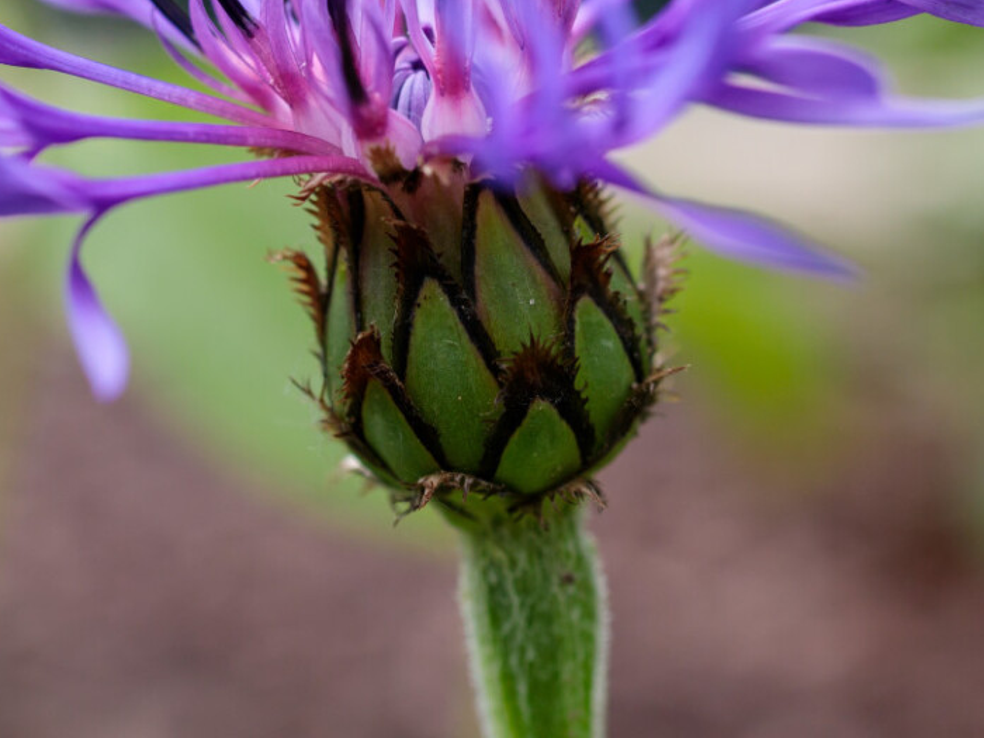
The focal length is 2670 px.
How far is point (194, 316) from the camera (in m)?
0.167
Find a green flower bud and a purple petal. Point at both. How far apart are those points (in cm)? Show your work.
Green flower bud: at (480, 333), depth ≈ 10.1 cm
Purple petal: at (981, 7), depth ≈ 10.2 cm
Gap across the image ≈ 2.3 cm
Depth gap = 10.2 - 10.1 = 0.1 cm
Total distance = √(gap across the image² + depth gap²) = √(2.3² + 0.1²) = 2.3 cm
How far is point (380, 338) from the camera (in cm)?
10.2
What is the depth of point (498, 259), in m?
0.102
